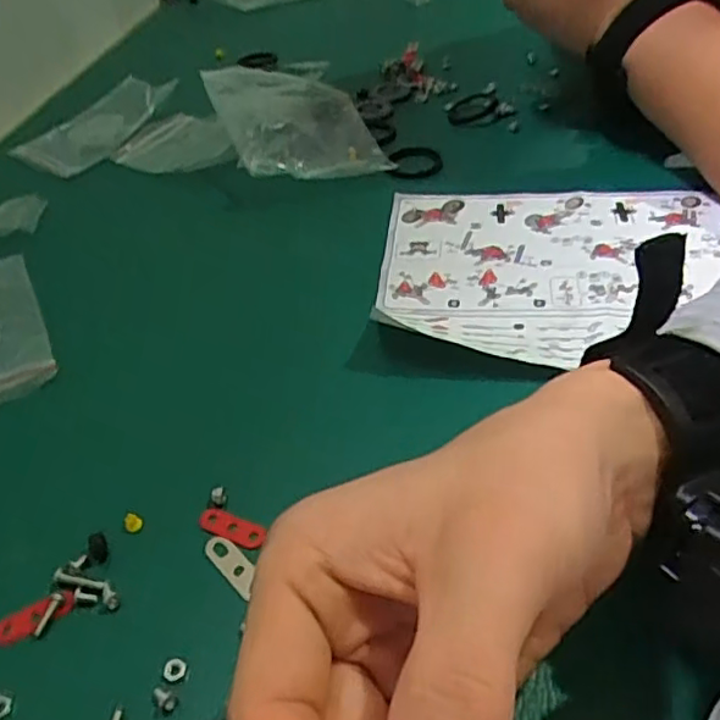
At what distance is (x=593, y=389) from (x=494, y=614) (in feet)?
0.280

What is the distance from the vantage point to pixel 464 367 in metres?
0.323

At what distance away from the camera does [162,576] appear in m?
0.268

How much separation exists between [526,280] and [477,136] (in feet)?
0.605

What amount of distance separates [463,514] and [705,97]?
36.4cm

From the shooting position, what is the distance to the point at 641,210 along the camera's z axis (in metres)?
0.418

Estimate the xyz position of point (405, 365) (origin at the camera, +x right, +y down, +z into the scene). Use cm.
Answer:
(2.1, 0.3, 33.2)

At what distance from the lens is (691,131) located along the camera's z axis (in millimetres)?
430

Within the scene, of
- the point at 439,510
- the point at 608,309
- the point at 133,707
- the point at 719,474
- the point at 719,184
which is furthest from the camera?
the point at 719,184

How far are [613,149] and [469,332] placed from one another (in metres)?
0.207

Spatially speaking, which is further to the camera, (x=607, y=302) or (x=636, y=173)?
(x=636, y=173)

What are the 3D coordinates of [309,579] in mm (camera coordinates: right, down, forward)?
(-11, 47, 152)

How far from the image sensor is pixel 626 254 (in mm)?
384

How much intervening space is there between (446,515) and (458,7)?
73.0 centimetres

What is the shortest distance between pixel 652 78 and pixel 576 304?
0.175 meters

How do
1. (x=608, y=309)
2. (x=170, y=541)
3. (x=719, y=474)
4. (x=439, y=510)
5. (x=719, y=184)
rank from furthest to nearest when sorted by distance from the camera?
(x=719, y=184), (x=608, y=309), (x=170, y=541), (x=719, y=474), (x=439, y=510)

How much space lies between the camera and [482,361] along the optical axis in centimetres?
32.0

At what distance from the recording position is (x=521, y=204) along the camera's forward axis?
43.4 centimetres

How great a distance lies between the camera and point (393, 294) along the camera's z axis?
380 millimetres

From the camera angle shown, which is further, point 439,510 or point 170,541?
point 170,541

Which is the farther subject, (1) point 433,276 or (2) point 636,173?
(2) point 636,173

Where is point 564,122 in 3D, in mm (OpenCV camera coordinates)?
(143, -166, 495)

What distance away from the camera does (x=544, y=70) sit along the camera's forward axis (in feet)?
1.906
